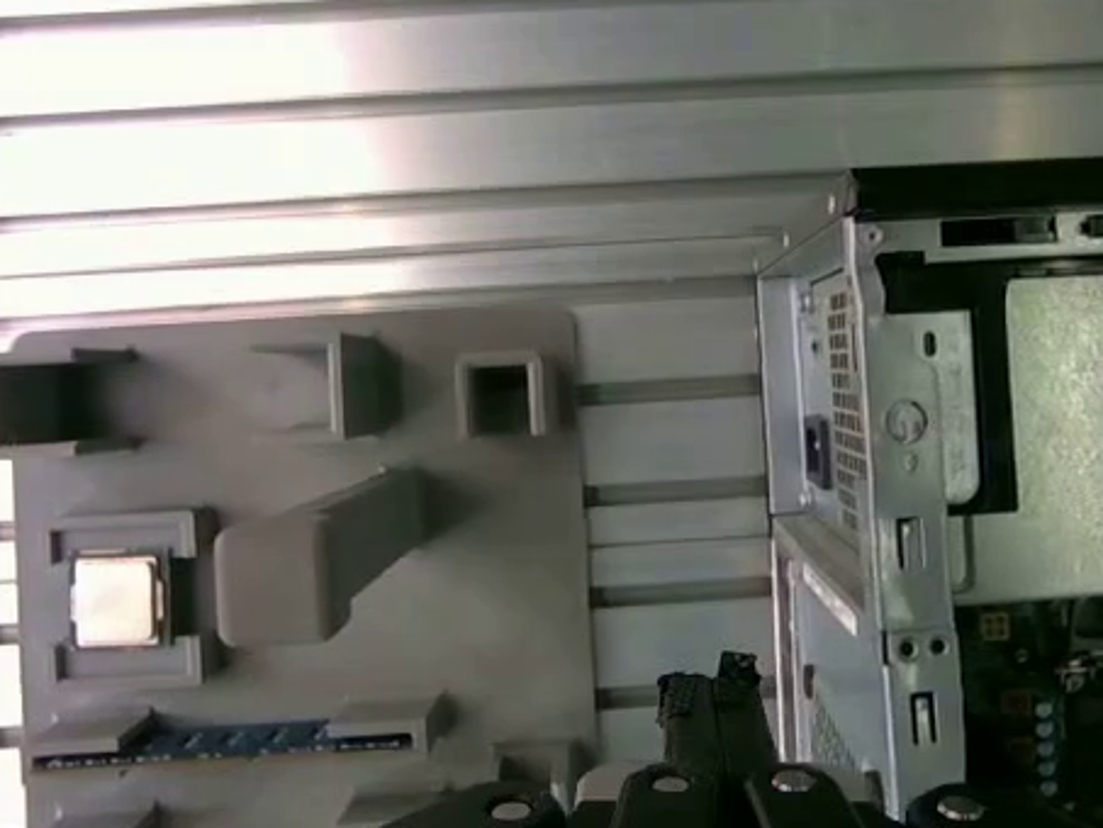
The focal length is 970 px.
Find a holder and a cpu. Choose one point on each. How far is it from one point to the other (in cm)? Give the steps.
Holder: pixel (512, 568), depth ~ 37.3 cm
Cpu: pixel (118, 600), depth ~ 35.4 cm
Gap across the image ~ 14.4 cm
Depth gap = 37.3 - 35.4 = 1.9 cm
Total distance = sqrt(gap across the image**2 + depth gap**2) = sqrt(14.4**2 + 1.9**2) = 14.5 cm
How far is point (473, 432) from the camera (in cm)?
34.1
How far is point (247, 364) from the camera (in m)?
0.37
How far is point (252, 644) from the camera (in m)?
0.23
